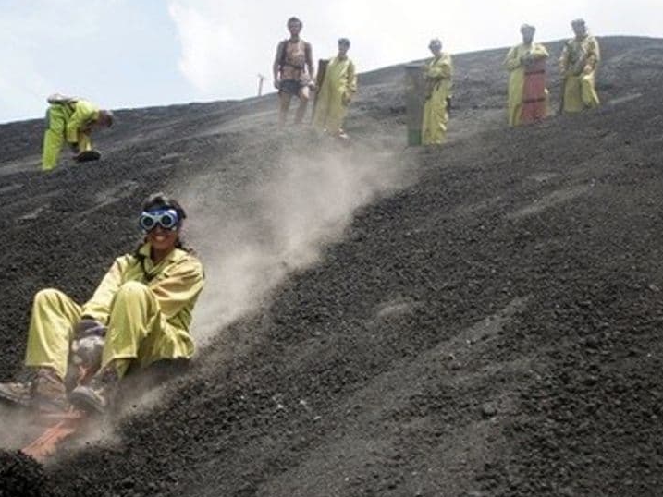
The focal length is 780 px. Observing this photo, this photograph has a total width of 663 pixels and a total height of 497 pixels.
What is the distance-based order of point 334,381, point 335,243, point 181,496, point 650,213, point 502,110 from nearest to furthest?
1. point 181,496
2. point 334,381
3. point 650,213
4. point 335,243
5. point 502,110

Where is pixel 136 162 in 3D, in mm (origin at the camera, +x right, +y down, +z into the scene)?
(-2449, -1085, 9695)

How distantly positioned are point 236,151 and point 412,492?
23.2ft

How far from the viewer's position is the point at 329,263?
20.3ft

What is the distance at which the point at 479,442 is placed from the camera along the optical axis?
314 centimetres

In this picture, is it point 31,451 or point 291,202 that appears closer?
point 31,451

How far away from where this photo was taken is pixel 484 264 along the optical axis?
5307mm

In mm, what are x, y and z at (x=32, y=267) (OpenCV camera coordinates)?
(-2469, 156, 6356)

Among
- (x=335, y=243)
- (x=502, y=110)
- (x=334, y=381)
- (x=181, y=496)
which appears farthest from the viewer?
(x=502, y=110)

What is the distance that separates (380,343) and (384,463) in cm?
140

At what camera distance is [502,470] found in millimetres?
2920

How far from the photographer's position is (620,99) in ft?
45.6

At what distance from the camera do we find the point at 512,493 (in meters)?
2.78

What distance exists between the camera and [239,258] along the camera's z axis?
21.7ft

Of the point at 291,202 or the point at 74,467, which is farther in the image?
the point at 291,202

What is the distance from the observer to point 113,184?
8.57 m

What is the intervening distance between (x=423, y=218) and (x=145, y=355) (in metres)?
3.21

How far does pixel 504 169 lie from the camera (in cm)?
776

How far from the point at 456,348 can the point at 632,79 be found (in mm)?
14589

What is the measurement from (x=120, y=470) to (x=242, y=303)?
213cm

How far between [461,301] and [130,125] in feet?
47.7

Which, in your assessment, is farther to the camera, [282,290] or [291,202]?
[291,202]

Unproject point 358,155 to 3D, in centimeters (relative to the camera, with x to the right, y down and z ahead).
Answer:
(33, -116, 972)
